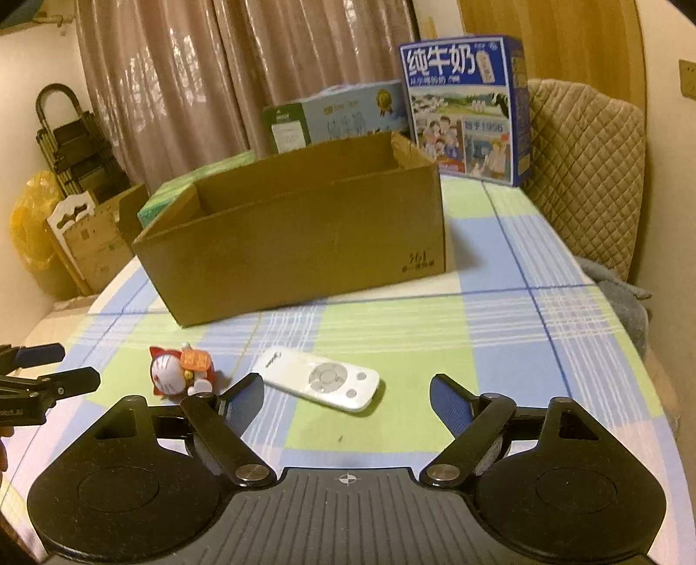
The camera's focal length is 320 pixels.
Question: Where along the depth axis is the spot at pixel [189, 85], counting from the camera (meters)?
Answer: 1.258 m

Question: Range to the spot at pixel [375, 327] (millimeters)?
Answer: 319 mm

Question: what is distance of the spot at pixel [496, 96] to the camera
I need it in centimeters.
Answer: 42.7 cm

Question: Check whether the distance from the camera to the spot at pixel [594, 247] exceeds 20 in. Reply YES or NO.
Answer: YES

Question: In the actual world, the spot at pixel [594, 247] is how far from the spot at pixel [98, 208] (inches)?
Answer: 77.4 in

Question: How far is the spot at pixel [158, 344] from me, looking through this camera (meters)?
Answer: 0.366 m

